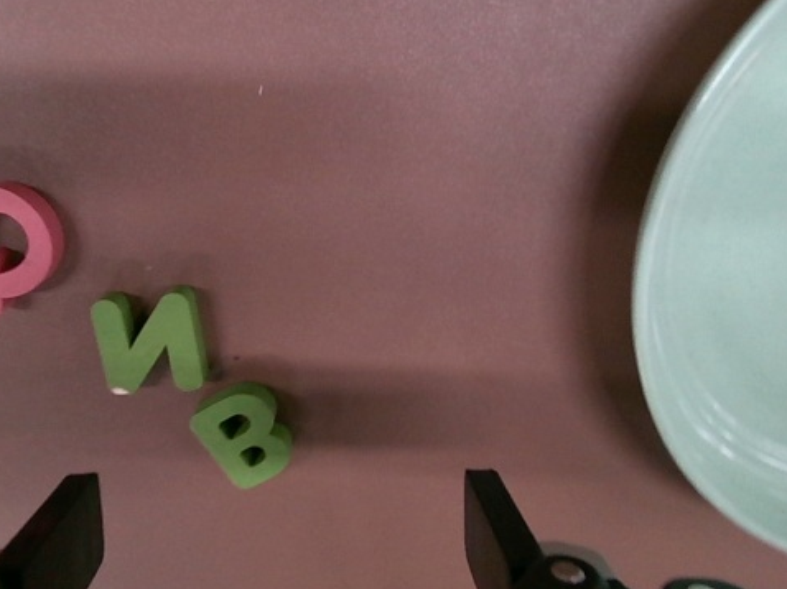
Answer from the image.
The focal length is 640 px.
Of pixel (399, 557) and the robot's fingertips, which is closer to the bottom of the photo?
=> Pixel (399, 557).
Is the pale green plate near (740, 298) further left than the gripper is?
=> No.
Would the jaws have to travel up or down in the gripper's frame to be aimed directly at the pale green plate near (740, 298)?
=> Up.
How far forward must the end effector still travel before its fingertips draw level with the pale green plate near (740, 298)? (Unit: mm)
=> 23 mm.
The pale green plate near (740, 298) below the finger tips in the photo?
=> No.
